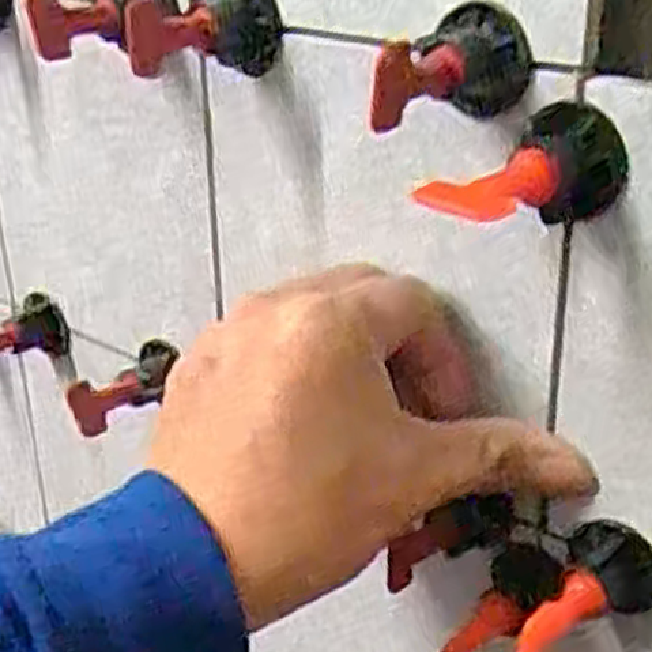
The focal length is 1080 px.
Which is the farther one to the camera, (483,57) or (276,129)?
(276,129)

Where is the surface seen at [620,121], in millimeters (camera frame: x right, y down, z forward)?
(80, -56, 298)

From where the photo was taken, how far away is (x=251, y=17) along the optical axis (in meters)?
0.366

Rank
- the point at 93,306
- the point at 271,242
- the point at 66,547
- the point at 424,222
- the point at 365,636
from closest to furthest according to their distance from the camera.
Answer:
the point at 66,547 < the point at 424,222 < the point at 271,242 < the point at 365,636 < the point at 93,306

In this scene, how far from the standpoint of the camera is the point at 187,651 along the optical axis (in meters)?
0.294

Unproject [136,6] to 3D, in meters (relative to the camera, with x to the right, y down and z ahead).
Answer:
(-0.063, -0.107, 0.378)

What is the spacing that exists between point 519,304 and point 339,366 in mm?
69

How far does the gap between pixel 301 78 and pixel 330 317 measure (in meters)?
0.099

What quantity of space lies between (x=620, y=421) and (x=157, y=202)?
209 mm

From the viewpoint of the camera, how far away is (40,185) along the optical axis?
19.67 inches

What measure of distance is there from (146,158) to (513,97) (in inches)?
6.76

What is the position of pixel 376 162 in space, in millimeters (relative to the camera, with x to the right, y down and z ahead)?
(17, -53, 359)

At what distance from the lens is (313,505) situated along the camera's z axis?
297mm

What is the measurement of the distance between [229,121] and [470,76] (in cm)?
11.0

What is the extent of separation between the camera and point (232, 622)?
0.970 feet

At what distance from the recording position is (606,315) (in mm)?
319

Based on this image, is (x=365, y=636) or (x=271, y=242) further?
(x=365, y=636)

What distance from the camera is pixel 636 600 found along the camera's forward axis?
1.112 feet

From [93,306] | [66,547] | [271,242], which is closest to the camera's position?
[66,547]

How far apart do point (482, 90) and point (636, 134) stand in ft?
0.150

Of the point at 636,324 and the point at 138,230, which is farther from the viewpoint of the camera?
the point at 138,230

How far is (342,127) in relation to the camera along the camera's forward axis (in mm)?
364

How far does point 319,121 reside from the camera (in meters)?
0.370
